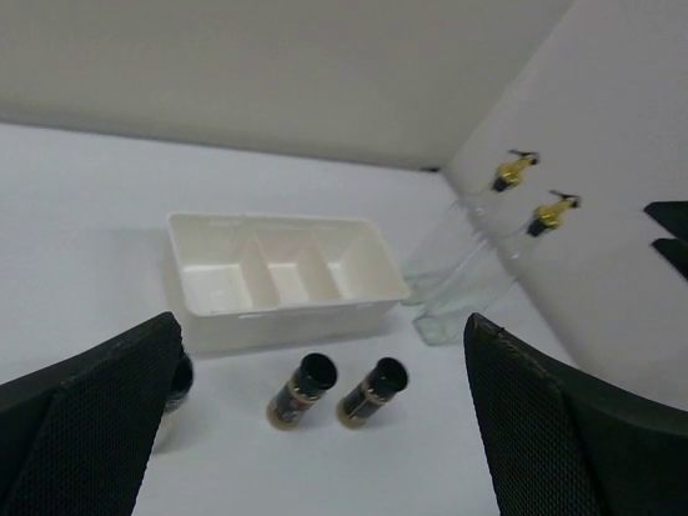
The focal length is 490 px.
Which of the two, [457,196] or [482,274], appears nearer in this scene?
[482,274]

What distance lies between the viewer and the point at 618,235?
0.843m

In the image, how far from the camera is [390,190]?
0.976 m

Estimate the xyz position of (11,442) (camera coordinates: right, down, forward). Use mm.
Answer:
(-50, 28, 72)

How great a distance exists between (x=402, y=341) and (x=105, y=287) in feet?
1.314

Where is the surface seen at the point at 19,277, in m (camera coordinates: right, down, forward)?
(-0.343, 0.021, 0.508)

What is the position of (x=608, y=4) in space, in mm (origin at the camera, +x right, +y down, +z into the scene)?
(454, -435, 845)

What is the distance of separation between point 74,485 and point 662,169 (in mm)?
913

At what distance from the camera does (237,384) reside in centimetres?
54.6

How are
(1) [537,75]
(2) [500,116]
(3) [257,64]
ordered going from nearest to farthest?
1. (3) [257,64]
2. (1) [537,75]
3. (2) [500,116]

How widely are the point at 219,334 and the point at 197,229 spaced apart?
133 millimetres

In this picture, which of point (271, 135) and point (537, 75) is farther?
point (537, 75)

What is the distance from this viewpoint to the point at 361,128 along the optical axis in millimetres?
947

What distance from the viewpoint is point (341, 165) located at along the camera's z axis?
952mm

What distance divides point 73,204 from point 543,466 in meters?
0.643

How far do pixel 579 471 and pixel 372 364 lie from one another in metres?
0.593

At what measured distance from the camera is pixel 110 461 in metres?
0.102

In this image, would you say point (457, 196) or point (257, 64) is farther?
point (457, 196)

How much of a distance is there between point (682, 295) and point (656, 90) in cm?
33.0

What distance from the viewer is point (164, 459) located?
1.509ft

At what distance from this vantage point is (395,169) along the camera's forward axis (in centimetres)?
103.9

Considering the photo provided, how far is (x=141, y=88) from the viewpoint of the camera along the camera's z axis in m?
0.701

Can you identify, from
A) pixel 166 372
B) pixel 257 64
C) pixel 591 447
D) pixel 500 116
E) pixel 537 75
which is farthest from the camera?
pixel 500 116
